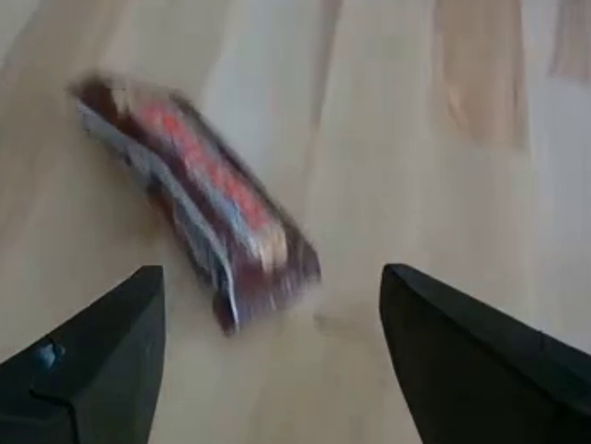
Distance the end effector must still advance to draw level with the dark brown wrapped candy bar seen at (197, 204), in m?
Approx. 0.058 m.

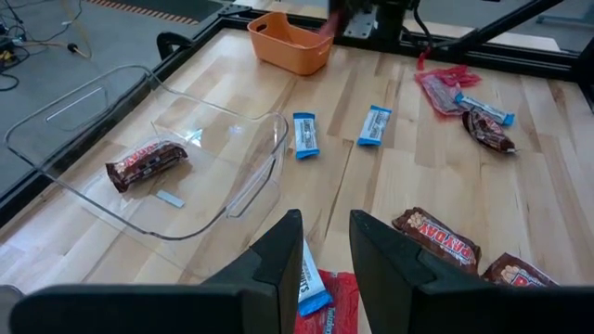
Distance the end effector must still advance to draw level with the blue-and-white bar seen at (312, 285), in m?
Approx. 0.135 m.

